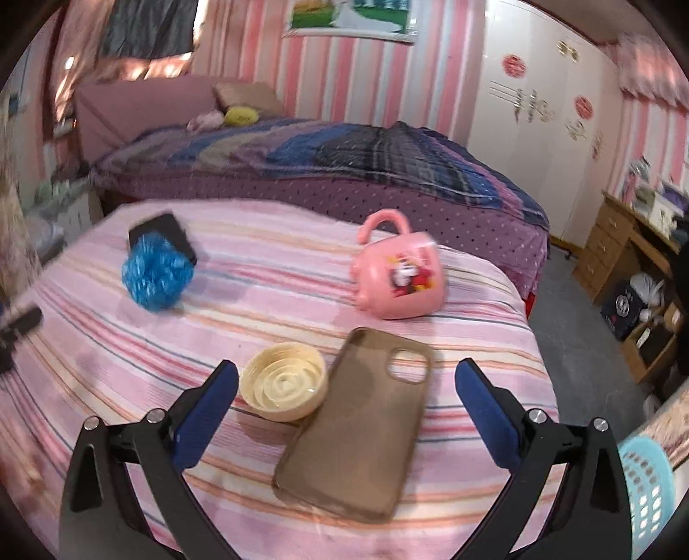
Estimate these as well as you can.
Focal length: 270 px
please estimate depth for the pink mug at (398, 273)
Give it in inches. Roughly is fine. approximately 8 inches
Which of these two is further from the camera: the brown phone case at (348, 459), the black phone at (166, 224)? the black phone
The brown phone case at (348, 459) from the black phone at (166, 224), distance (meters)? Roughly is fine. approximately 0.37 meters
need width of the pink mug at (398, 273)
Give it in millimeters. approximately 78 millimeters
